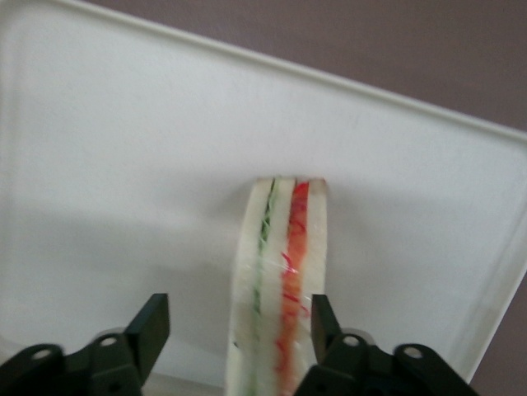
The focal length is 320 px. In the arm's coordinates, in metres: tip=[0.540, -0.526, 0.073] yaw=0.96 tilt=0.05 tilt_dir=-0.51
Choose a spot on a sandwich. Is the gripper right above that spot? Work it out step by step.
Sandwich: at (280, 280)
Spot straight below the gripper: (243, 296)
Gap right in the picture ≈ 0.020 m
Gap up in the picture ≈ 0.010 m
Picture right, in the arm's axes = (cos(yaw), sin(yaw)) = (cos(0.96), sin(0.96)) = (0.574, 0.819)
Picture up, in the arm's axes = (-sin(yaw), cos(yaw)) = (-0.819, 0.574)
Move = gap right × picture right + gap up × picture up = 0.020 × (0.574, 0.819) + 0.010 × (-0.819, 0.574) = (0.003, 0.022) m
Target = tip + move = (0.540, -0.526) + (0.003, 0.022) = (0.543, -0.504) m
Length of the move = √(0.003² + 0.022²) = 0.022 m
Lined up (within 0.02 m)? 0.022 ≥ 0.02, so no
